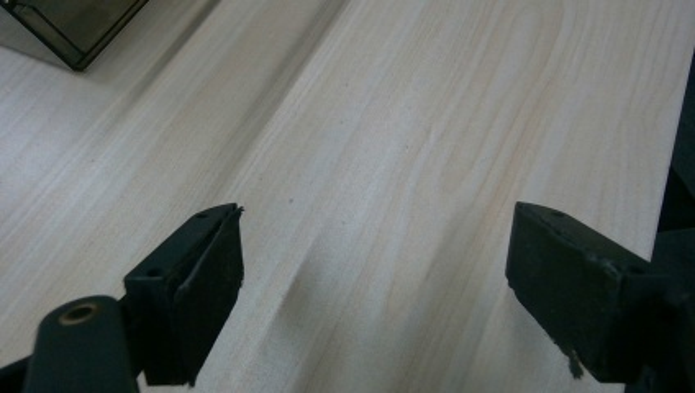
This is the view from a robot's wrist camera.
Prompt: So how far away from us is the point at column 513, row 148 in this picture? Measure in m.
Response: approximately 0.135 meters

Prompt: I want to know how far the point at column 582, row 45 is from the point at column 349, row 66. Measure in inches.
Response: approximately 3.9 inches

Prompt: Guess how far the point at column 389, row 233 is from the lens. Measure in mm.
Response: approximately 128 millimeters

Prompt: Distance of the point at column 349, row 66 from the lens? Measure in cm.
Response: approximately 16.2 centimeters

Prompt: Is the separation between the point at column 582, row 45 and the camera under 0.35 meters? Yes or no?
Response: yes

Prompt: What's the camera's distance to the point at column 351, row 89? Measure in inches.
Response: approximately 6.2 inches

